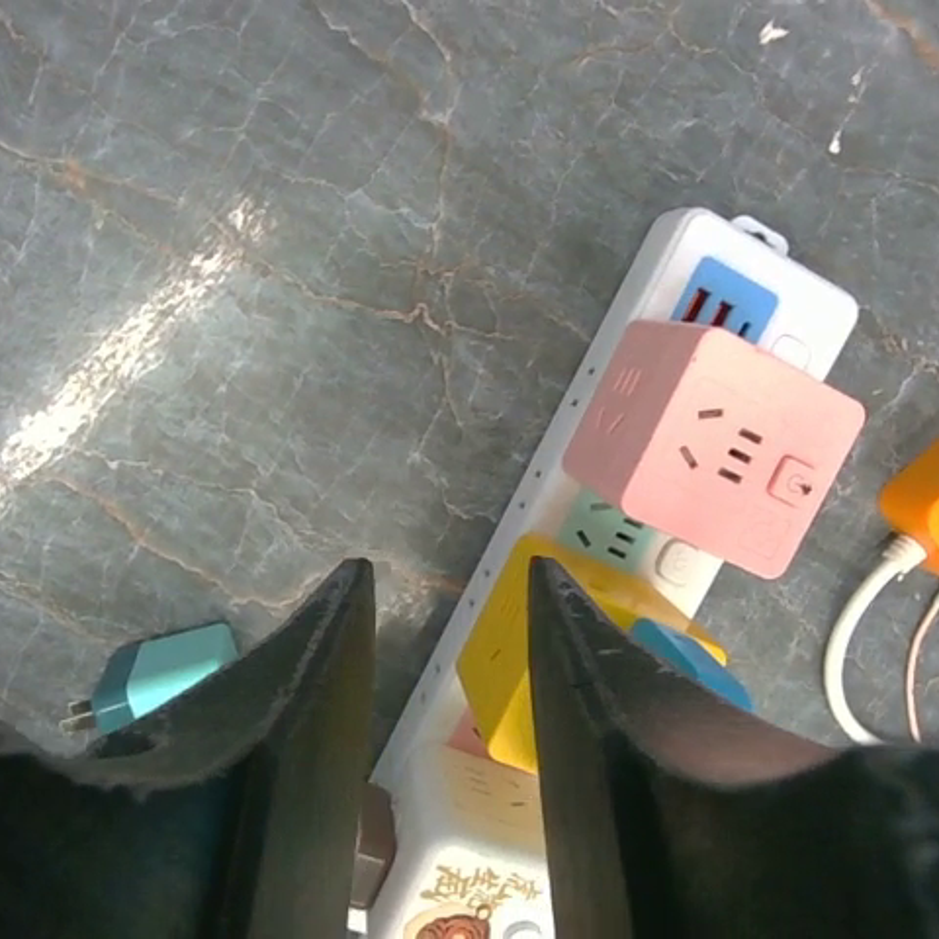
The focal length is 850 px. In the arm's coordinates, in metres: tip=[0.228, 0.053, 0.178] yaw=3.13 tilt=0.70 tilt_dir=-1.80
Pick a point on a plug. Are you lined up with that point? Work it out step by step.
Plug: at (167, 664)
Spot straight below the gripper: (373, 433)
Offset right in the picture ≈ -0.076 m
Offset up in the picture ≈ -0.075 m
Picture right, in the arm's axes = (cos(yaw), sin(yaw)) = (cos(3.13), sin(3.13)) = (-1.000, 0.012)
Picture up, in the arm's axes = (-sin(yaw), cos(yaw)) = (-0.012, -1.000)
Move = offset right · picture right + offset up · picture up = -0.076 · (-1.000, 0.012) + (-0.075) · (-0.012, -1.000) = (0.077, 0.074) m
New position = tip + move = (0.228, 0.053) + (0.077, 0.074) = (0.305, 0.127) m
Length of the move = √(0.077² + 0.074²) = 0.107 m
Lined up (within 0.02 m)? 0.107 ≥ 0.02, so no
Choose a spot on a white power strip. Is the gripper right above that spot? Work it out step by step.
White power strip: at (691, 235)
Spot straight below the gripper: (373, 433)
Offset right in the picture ≈ 0.107 m
Offset up in the picture ≈ 0.069 m
Picture right, in the arm's axes = (cos(yaw), sin(yaw)) = (cos(3.13), sin(3.13)) = (-1.000, 0.012)
Picture up, in the arm's axes = (-sin(yaw), cos(yaw)) = (-0.012, -1.000)
Move = offset right · picture right + offset up · picture up = 0.107 · (-1.000, 0.012) + 0.069 · (-0.012, -1.000) = (-0.108, -0.068) m
New position = tip + move = (0.228, 0.053) + (-0.108, -0.068) = (0.120, -0.015) m
Length of the move = √((-0.108)² + (-0.068)²) = 0.128 m
Lined up (within 0.02 m)? 0.128 ≥ 0.02, so no
